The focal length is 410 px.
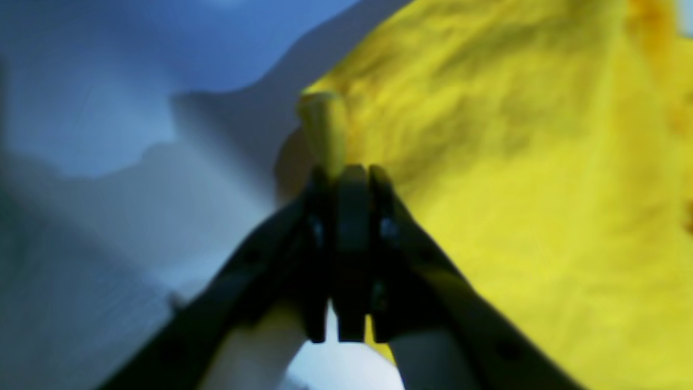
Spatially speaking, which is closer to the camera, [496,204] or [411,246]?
[411,246]

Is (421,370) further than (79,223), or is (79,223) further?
(79,223)

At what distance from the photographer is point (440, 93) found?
0.16 m

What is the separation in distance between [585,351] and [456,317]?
0.17 meters

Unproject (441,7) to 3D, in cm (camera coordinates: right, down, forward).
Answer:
(3.7, -7.3, 16.5)

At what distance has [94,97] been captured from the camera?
15.2 centimetres

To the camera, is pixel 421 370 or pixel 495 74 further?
pixel 495 74

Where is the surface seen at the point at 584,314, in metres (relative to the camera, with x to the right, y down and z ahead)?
(0.112, 0.057, 0.191)

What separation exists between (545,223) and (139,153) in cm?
17.0

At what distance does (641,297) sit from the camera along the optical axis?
0.645 feet

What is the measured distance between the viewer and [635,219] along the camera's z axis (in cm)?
19.3

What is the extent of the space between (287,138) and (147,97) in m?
0.05

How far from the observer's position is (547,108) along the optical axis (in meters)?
0.17

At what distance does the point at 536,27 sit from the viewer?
0.563 ft

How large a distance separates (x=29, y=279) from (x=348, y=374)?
813 millimetres

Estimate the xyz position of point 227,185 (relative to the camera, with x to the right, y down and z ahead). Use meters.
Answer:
(-0.048, -0.004, 0.165)

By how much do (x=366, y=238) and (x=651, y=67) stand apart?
182mm

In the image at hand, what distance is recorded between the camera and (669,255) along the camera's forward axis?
0.20 m

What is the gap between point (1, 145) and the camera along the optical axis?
0.484 feet

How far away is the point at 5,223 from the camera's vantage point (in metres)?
0.72
